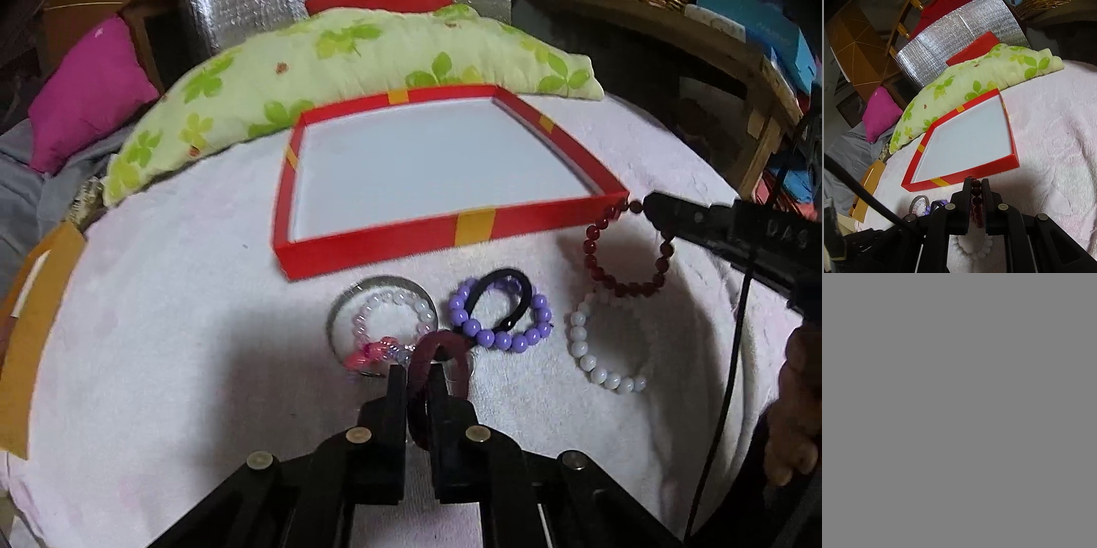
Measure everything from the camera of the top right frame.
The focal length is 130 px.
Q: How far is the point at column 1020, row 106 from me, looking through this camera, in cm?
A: 27.8 centimetres
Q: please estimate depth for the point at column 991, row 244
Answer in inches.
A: 4.3 inches
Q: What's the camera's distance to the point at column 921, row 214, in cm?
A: 21.3 centimetres
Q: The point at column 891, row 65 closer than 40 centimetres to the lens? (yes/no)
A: No
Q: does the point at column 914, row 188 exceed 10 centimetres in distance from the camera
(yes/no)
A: Yes
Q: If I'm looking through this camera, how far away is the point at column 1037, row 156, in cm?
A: 16.3 centimetres
